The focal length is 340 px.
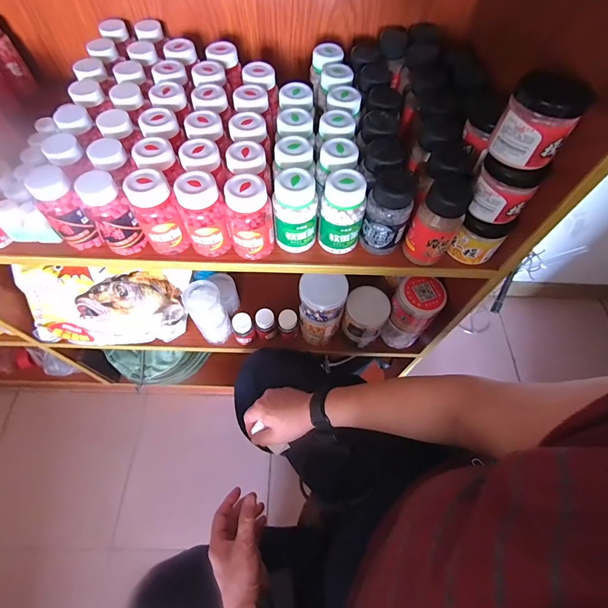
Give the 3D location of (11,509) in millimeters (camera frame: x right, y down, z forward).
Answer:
(-866, 609, 1008)

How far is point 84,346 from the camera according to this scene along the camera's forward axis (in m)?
0.684

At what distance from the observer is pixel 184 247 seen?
1.463 ft

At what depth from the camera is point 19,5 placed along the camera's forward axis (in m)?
0.532

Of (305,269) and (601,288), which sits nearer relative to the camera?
(305,269)

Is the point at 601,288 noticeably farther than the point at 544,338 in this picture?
No

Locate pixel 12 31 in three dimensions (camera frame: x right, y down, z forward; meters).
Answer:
(-0.480, -0.449, 0.561)

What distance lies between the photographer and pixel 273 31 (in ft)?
1.815

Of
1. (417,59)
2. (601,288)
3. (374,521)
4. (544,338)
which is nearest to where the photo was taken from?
(374,521)

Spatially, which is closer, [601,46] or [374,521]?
[601,46]

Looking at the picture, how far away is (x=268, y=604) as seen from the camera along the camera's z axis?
0.386m

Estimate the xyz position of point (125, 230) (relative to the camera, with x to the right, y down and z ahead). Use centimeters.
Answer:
(-21.6, -8.9, 41.2)

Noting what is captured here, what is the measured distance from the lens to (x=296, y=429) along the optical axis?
49.1 centimetres

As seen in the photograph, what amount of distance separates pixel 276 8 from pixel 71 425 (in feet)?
4.346

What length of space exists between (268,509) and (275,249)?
0.817 m

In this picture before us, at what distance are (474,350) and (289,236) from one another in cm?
99.6

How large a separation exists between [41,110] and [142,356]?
1.766 ft

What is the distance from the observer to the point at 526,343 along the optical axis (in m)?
1.335

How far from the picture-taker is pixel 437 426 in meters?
0.388

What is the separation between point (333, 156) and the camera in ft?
1.309

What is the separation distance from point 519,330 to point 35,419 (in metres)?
1.763

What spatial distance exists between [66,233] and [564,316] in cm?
151.7

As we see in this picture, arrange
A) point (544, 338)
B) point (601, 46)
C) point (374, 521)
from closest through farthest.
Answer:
point (601, 46), point (374, 521), point (544, 338)
